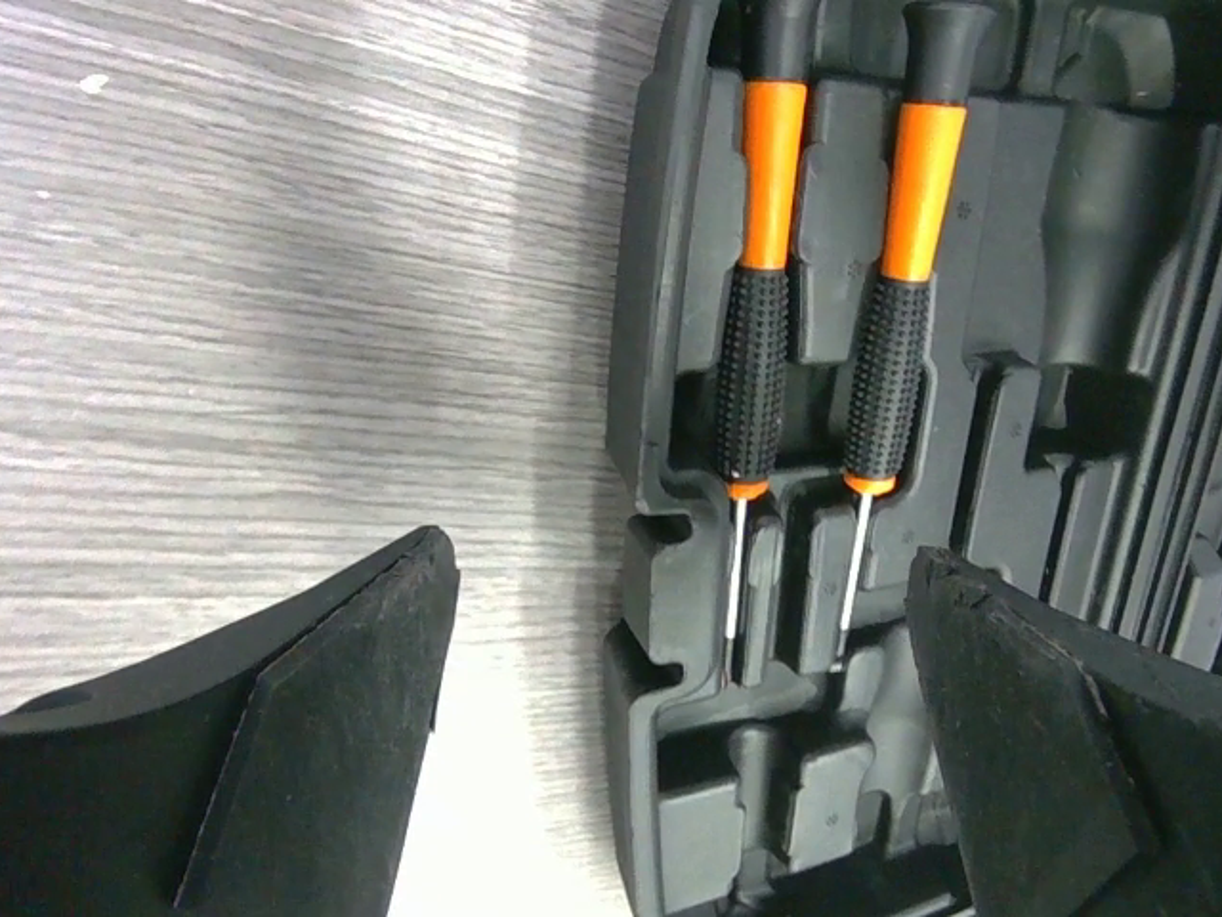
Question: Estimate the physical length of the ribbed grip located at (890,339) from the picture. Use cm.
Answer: About 4.2 cm

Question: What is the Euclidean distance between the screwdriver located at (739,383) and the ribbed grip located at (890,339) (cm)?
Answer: About 3.2 cm

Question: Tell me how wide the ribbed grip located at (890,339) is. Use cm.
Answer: About 1.3 cm

